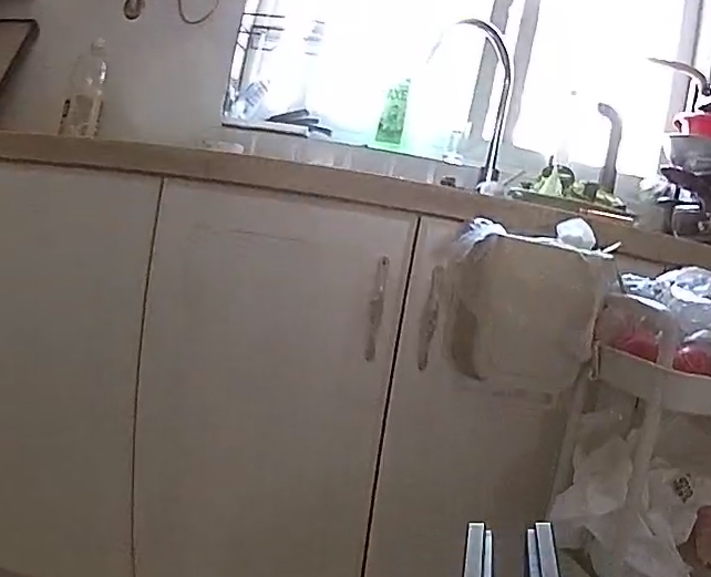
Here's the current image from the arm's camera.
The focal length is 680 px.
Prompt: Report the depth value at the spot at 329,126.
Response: About 153cm.

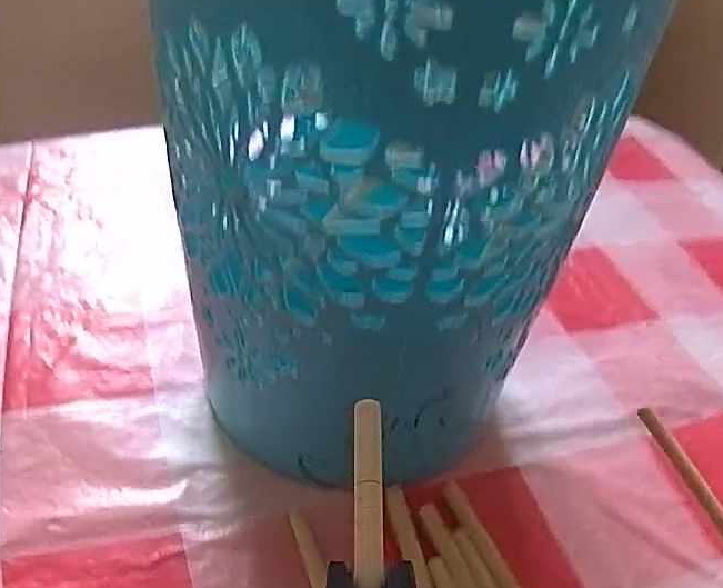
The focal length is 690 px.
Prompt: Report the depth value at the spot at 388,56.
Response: About 11cm.

